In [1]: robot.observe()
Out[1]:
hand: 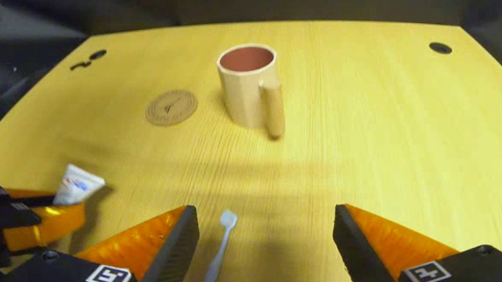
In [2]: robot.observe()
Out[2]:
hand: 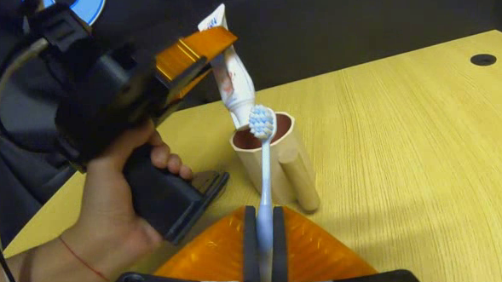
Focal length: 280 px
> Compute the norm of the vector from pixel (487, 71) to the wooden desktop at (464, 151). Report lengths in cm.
21.4 centimetres
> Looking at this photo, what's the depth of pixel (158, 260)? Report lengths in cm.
Estimated at 28.8 centimetres.
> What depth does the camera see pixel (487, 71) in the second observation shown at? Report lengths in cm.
Close to 31.2 centimetres.
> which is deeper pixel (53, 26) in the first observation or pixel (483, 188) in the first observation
Pixel (53, 26) in the first observation.
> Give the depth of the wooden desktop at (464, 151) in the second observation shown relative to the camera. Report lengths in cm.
The wooden desktop at (464, 151) in the second observation shown sits about 24.0 centimetres away.
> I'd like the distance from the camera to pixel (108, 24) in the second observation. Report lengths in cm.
That's 51.8 centimetres.
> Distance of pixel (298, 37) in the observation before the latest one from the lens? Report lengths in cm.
Its depth is about 54.0 centimetres.
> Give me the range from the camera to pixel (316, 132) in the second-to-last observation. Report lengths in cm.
That's 35.1 centimetres.
